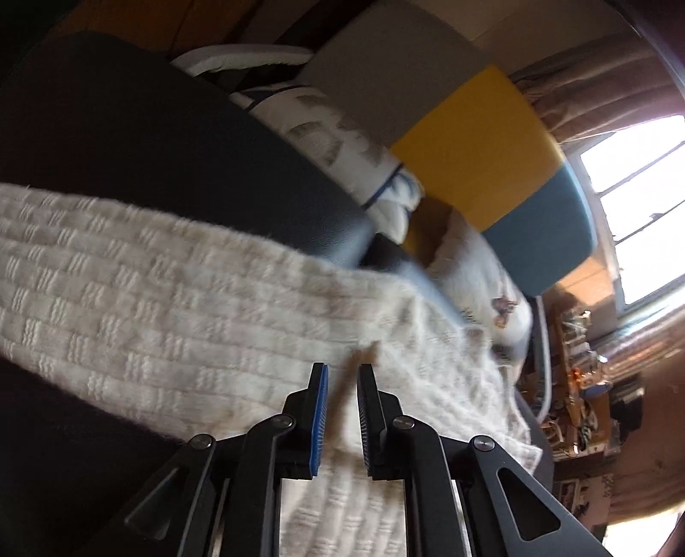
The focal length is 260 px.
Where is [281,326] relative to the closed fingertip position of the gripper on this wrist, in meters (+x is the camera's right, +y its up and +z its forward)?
(-0.037, 0.019, 0.026)

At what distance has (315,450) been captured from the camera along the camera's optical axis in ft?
0.234

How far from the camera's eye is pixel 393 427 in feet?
0.249

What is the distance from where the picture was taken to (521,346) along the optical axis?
0.691 m

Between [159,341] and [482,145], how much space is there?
81.2 centimetres

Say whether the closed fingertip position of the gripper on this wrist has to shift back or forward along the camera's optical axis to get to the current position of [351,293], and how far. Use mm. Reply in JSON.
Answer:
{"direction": "forward", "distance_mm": 61}

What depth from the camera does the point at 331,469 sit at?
0.453 feet

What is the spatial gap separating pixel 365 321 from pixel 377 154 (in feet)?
1.578

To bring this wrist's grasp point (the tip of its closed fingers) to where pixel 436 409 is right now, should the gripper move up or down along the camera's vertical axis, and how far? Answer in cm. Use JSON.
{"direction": "down", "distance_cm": 6.0}

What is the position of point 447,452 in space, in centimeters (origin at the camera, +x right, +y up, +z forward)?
(3.3, -4.8, 6.8)

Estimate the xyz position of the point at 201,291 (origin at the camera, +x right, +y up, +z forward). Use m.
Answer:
(-0.080, 0.005, 0.134)

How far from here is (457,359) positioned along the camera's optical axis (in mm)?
258

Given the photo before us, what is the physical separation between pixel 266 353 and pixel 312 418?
7.1 cm

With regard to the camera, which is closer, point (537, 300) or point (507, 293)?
point (507, 293)

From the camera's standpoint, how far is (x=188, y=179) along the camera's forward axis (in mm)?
172

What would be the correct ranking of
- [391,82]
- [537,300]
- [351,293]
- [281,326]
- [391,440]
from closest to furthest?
[391,440], [281,326], [351,293], [391,82], [537,300]

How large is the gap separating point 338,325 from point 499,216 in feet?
2.476

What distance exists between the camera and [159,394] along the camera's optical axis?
101 mm

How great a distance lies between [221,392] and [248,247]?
0.089 meters

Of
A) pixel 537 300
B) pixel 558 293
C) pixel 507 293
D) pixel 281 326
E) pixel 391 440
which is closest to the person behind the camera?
pixel 391 440

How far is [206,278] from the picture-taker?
0.138 metres

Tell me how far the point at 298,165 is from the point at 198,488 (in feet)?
0.925

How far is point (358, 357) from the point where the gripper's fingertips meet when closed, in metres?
0.049

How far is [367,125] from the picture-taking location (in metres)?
0.630

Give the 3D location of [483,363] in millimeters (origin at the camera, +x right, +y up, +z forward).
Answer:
(175, -78, 284)

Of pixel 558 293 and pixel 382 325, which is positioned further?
pixel 558 293

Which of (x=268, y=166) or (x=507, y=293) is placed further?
(x=507, y=293)
